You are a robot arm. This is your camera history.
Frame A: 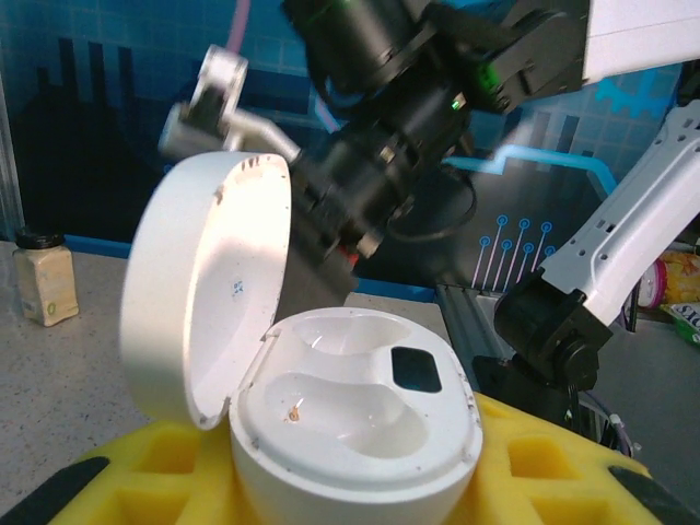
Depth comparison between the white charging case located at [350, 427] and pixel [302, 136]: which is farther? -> Pixel [302, 136].
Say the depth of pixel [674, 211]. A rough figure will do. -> Approximately 0.34 m.
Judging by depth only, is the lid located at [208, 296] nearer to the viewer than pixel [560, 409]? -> Yes.
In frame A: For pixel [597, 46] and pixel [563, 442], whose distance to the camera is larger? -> Pixel [597, 46].
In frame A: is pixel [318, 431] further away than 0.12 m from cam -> No.
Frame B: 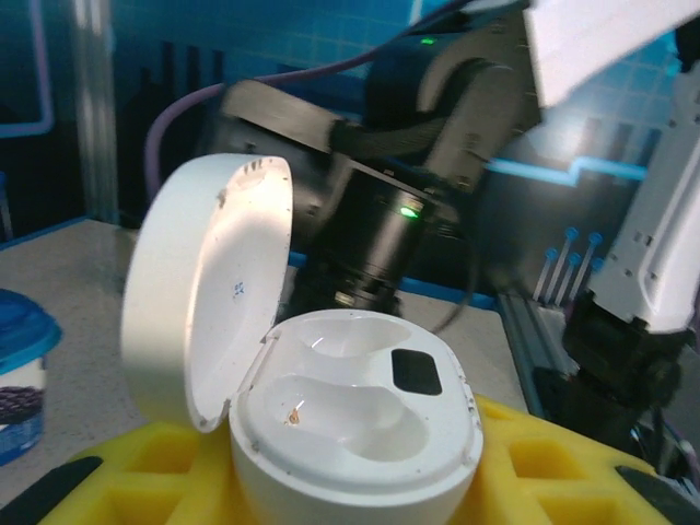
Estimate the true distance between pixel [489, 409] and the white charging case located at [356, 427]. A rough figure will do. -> Approximately 0.03 m.
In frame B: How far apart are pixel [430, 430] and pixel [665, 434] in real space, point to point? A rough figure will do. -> Approximately 0.52 m.
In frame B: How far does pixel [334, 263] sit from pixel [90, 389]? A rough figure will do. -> Approximately 0.30 m.
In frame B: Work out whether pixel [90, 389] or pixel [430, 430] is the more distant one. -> Pixel [90, 389].
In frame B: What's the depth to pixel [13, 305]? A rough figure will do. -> Approximately 0.29 m.
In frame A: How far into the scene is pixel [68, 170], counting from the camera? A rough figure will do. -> Approximately 0.68 m.
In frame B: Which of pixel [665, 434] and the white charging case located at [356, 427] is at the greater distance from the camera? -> Pixel [665, 434].
